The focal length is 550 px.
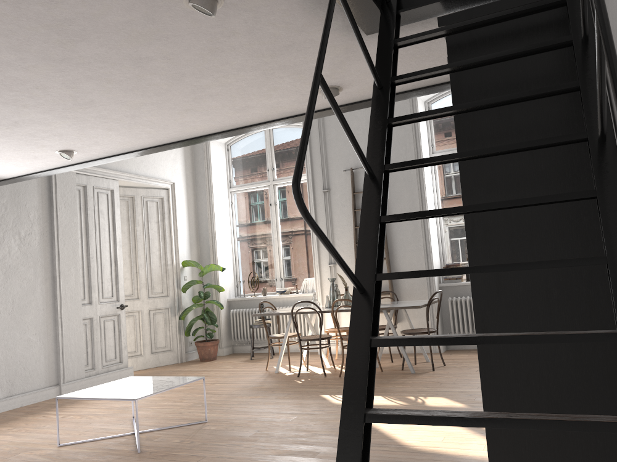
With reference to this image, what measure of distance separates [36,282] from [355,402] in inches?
232

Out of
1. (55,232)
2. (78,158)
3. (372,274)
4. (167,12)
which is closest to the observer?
(372,274)

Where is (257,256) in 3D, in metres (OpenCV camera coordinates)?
(-0.89, 0.45, 9.57)

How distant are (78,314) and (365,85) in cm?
514

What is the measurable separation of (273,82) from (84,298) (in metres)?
4.91

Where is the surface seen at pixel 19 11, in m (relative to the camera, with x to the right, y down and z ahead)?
(-1.28, -0.97, 2.43)

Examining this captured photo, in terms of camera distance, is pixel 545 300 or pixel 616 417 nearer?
pixel 616 417

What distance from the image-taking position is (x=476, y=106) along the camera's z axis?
214 cm

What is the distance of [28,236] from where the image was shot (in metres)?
6.50

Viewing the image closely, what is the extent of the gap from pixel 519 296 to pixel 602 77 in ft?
3.57

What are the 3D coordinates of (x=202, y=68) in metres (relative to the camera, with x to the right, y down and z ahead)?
(-0.62, -0.96, 3.21)

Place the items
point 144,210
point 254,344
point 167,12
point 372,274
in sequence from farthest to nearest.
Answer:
point 254,344
point 144,210
point 167,12
point 372,274

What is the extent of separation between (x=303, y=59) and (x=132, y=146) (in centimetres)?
225

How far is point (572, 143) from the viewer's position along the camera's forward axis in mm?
1944

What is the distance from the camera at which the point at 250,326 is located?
28.1ft

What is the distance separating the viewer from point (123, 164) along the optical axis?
8.06m

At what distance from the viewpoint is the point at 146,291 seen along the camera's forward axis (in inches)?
334

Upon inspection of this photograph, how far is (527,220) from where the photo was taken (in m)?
2.40

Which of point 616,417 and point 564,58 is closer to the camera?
point 616,417

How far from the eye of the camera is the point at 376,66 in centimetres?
249

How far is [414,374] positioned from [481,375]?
3.92 m

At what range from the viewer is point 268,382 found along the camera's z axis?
6.45 meters

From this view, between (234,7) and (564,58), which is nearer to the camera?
(564,58)
